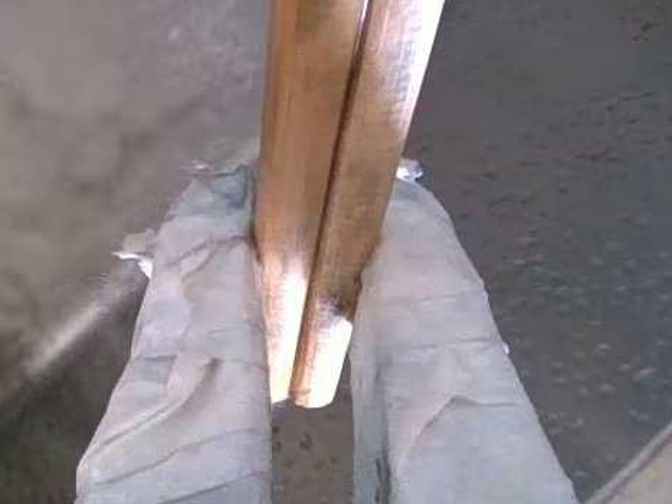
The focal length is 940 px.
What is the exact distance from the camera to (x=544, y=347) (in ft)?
0.72

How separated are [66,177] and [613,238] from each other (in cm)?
19.8

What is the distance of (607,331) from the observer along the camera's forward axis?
21.2 centimetres

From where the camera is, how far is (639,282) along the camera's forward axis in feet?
0.71

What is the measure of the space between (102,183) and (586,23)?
0.576ft

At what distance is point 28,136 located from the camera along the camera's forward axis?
1.069ft

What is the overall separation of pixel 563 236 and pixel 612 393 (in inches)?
1.84

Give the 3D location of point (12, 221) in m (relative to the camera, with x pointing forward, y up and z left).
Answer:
(0.333, 0.012, 0.120)

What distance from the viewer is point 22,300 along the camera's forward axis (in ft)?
1.12

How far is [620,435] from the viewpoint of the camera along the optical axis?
196 millimetres

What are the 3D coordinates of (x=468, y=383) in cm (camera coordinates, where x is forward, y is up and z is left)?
(9.6, -1.3, -1.3)

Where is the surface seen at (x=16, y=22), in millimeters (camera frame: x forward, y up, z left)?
(310, 79, 110)

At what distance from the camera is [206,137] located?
355 millimetres

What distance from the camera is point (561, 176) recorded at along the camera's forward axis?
24.8 centimetres

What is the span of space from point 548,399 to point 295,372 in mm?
97

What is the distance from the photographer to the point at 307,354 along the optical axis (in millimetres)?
127
